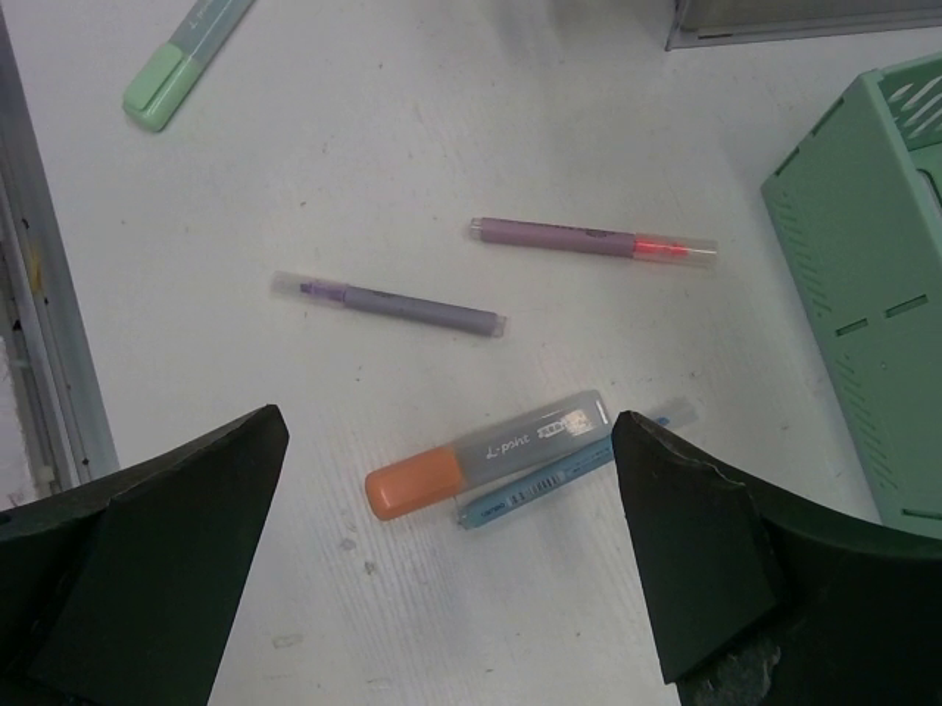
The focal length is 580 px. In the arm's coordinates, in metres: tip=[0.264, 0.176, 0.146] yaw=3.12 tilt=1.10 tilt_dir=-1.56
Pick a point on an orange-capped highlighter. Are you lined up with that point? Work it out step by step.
Orange-capped highlighter: pixel (486, 458)
Spot straight below the gripper: (473, 451)
Error right in the image ≈ 0.006 m
Error up in the image ≈ -0.003 m
Image right, in the arm's axes = (cos(yaw), sin(yaw)) = (cos(3.12), sin(3.12)) = (-1.000, 0.022)
Image up, in the arm's axes = (-sin(yaw), cos(yaw)) = (-0.022, -1.000)
Move = error right × image right + error up × image up = 0.006 × (-1.000, 0.022) + (-0.003) × (-0.022, -1.000) = (-0.006, 0.003) m
Goal = tip + move = (0.264, 0.176) + (-0.006, 0.003) = (0.258, 0.179) m
Distance to move = √((-0.006)² + 0.003²) = 0.007 m
Lined up (within 0.02 m)? 0.007 < 0.02, so yes
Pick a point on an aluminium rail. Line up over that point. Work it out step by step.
Aluminium rail: pixel (44, 325)
Spot straight below the gripper: (473, 451)
Error right in the image ≈ -0.245 m
Error up in the image ≈ 0.071 m
Image right, in the arm's axes = (cos(yaw), sin(yaw)) = (cos(3.12), sin(3.12)) = (-1.000, 0.022)
Image up, in the arm's axes = (-sin(yaw), cos(yaw)) = (-0.022, -1.000)
Move = error right × image right + error up × image up = -0.245 × (-1.000, 0.022) + 0.071 × (-0.022, -1.000) = (0.243, -0.076) m
Goal = tip + move = (0.264, 0.176) + (0.243, -0.076) = (0.507, 0.100) m
Distance to move = √(0.243² + (-0.076)²) = 0.255 m
Lined up already (within 0.02 m)? 0.255 ≥ 0.02, so no
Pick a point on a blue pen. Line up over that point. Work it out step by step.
Blue pen: pixel (537, 490)
Spot straight below the gripper: (473, 451)
Error right in the image ≈ 0.029 m
Error up in the image ≈ -0.017 m
Image right, in the arm's axes = (cos(yaw), sin(yaw)) = (cos(3.12), sin(3.12)) = (-1.000, 0.022)
Image up, in the arm's axes = (-sin(yaw), cos(yaw)) = (-0.022, -1.000)
Move = error right × image right + error up × image up = 0.029 × (-1.000, 0.022) + (-0.017) × (-0.022, -1.000) = (-0.029, 0.018) m
Goal = tip + move = (0.264, 0.176) + (-0.029, 0.018) = (0.235, 0.194) m
Distance to move = √((-0.029)² + 0.018²) = 0.034 m
Lined up already (within 0.02 m)? 0.034 ≥ 0.02, so no
